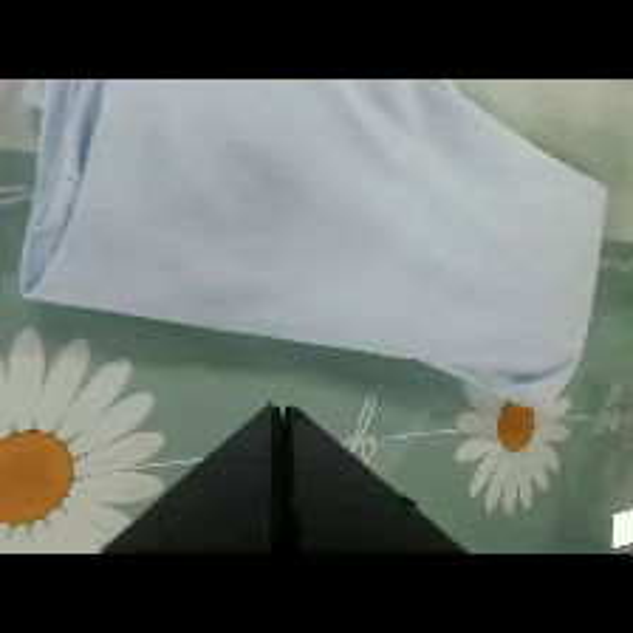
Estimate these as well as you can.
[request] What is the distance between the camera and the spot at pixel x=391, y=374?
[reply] ~0.383 meters
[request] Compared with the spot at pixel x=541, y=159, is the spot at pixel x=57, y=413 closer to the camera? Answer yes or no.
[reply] yes
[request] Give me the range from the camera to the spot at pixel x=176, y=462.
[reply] ~0.309 meters
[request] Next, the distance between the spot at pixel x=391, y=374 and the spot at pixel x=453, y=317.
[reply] ~0.057 meters
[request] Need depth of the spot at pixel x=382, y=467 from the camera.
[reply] ~0.382 meters
